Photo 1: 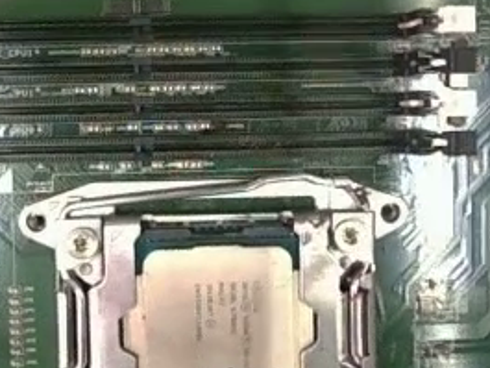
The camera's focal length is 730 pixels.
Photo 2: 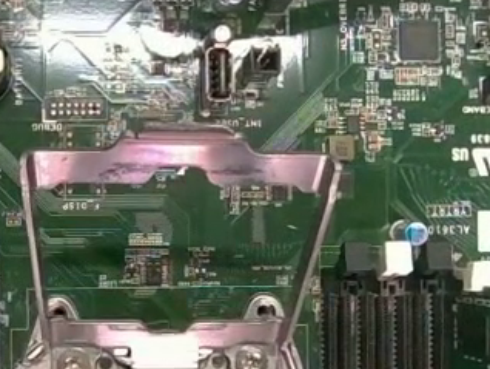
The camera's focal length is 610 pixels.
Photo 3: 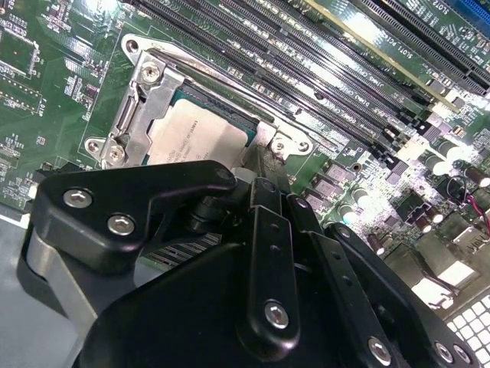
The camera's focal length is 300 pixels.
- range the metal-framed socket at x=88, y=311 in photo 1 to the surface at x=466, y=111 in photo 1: 11.0 cm
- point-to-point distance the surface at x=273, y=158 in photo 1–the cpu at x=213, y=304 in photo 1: 4.2 cm
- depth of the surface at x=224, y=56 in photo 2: 16.0 cm
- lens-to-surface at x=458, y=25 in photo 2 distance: 18.8 cm
